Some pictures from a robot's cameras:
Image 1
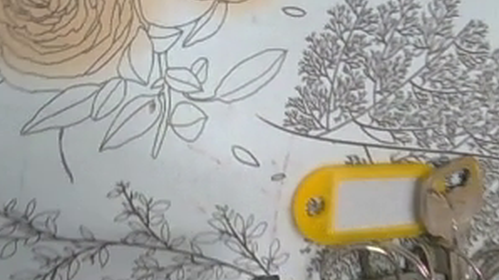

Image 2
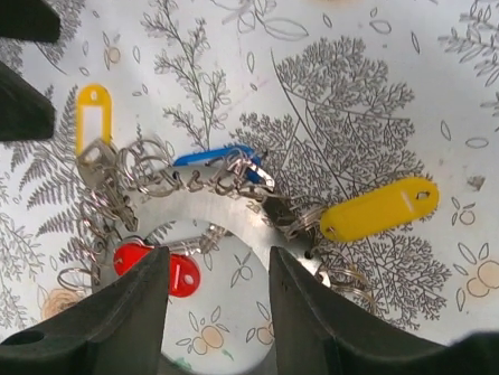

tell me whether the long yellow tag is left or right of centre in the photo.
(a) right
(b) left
(b) left
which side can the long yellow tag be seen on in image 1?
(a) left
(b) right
(b) right
